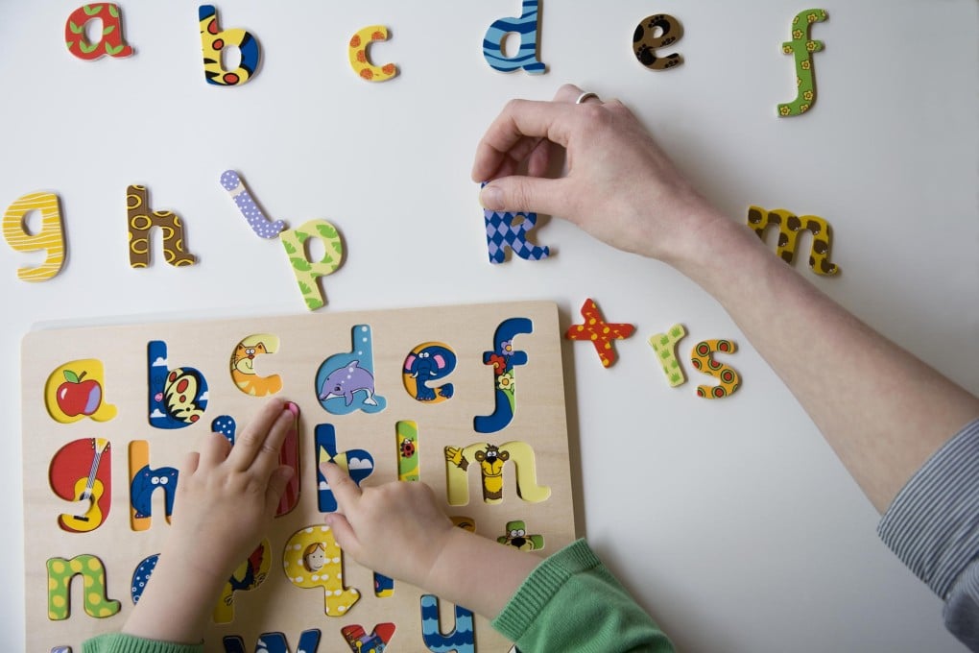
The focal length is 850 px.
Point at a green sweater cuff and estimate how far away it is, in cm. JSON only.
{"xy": [543, 588], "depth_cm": 50.9}
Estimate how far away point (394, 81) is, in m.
0.580
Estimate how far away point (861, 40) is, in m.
0.596
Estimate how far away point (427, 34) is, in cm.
58.3
